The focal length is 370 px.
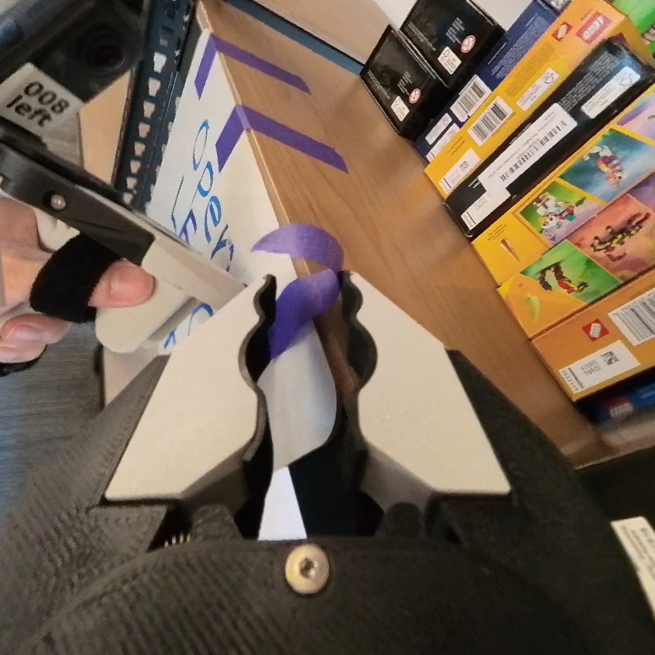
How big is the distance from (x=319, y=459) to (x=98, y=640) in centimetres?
12.0

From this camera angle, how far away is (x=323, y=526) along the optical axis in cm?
16.0

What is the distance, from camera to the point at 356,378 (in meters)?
0.149

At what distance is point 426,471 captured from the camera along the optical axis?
6.8cm

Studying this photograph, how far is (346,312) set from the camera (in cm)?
12.8

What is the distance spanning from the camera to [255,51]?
0.293 meters

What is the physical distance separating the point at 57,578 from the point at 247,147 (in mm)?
214

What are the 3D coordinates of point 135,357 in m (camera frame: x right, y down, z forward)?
(-0.358, 0.051, 0.681)

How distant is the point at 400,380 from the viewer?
0.287 ft

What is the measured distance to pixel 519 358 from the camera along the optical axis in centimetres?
24.2

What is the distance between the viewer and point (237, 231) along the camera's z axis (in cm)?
22.0

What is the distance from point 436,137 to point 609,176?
168 millimetres

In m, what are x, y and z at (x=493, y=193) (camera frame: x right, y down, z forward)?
(0.128, -0.106, 0.289)

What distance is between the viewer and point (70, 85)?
0.174 metres

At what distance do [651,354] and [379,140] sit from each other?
0.258m

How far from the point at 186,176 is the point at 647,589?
33.4cm

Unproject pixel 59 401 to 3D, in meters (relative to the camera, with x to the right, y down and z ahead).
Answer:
(-0.489, 0.131, 0.667)
